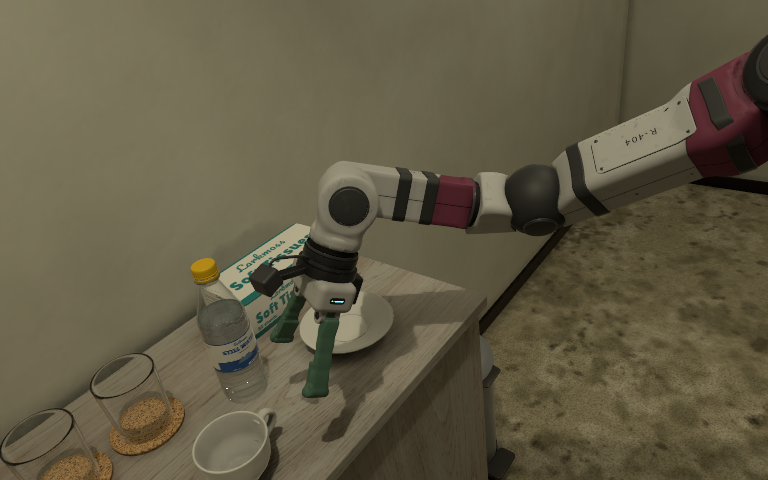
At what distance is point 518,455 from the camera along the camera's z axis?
5.147 feet

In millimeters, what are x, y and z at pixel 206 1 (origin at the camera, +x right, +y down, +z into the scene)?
(-279, -375, 877)

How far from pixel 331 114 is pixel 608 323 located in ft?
4.391

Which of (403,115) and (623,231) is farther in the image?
(623,231)

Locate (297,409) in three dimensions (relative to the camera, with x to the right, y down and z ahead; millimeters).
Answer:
(-117, 230, 758)

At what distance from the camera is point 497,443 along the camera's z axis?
63.45 inches

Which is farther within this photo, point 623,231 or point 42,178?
point 623,231

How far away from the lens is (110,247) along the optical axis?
84.2 centimetres

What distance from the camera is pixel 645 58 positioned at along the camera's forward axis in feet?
8.511

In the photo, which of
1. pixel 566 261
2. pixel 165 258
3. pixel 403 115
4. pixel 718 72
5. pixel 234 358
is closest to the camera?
pixel 718 72

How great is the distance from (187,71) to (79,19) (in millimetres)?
170

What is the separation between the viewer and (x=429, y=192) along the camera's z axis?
2.185ft

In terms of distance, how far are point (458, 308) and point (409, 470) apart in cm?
26.0

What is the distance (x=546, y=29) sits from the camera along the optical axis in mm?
1895

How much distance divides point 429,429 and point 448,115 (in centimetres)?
90.9

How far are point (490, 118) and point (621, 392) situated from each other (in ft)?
3.053

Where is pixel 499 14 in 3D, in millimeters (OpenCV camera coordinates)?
(335, -654, 1618)

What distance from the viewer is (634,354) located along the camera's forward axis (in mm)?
1833

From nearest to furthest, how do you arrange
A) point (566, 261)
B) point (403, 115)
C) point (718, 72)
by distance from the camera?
point (718, 72)
point (403, 115)
point (566, 261)

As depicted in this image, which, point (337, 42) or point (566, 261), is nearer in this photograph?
point (337, 42)

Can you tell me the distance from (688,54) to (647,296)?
1175 millimetres

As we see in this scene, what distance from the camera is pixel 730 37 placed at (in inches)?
92.74

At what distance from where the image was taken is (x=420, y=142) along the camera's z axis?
144.2 centimetres
